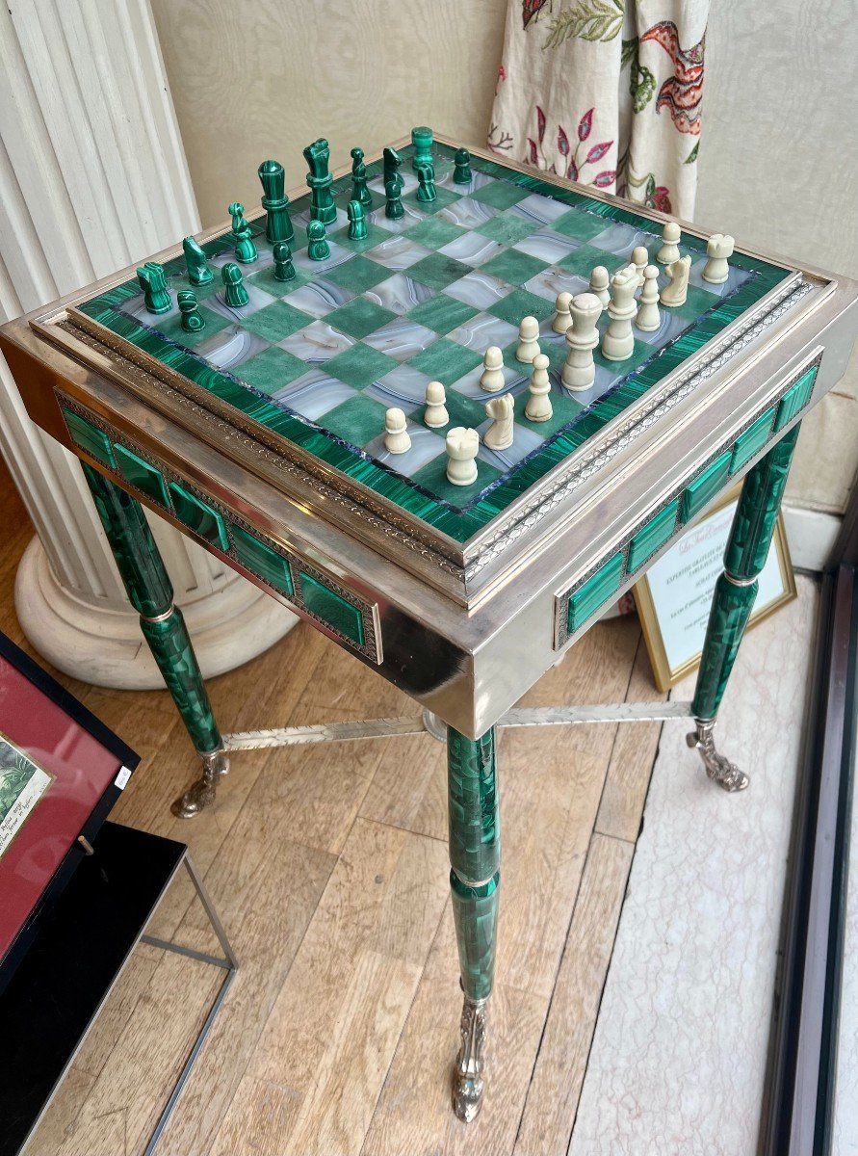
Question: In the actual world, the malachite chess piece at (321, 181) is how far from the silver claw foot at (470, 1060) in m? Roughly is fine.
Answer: around 0.9 m

